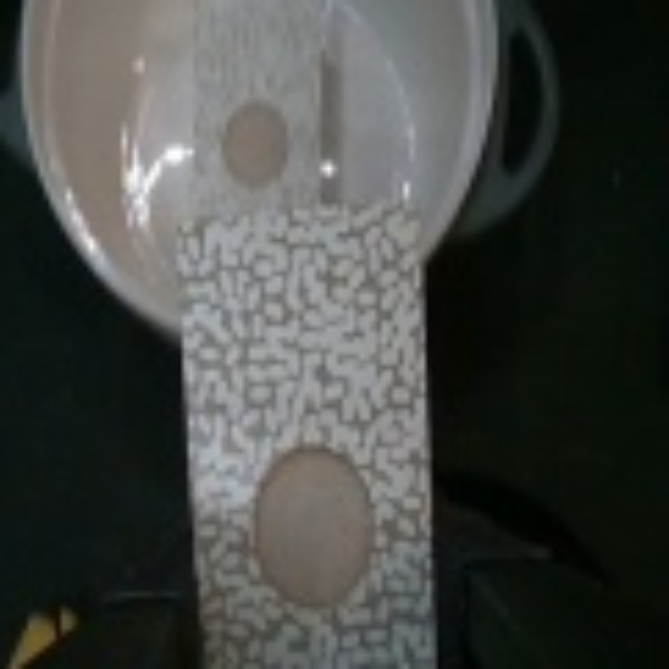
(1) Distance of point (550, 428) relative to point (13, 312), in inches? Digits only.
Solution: 6.8
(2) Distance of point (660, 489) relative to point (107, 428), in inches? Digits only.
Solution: 6.8
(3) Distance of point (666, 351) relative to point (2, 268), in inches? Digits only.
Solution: 8.4
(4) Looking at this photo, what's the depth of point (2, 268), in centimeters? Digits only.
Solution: 27.9
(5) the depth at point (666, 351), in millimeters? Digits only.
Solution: 281
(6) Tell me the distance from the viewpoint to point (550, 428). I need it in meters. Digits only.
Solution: 0.276
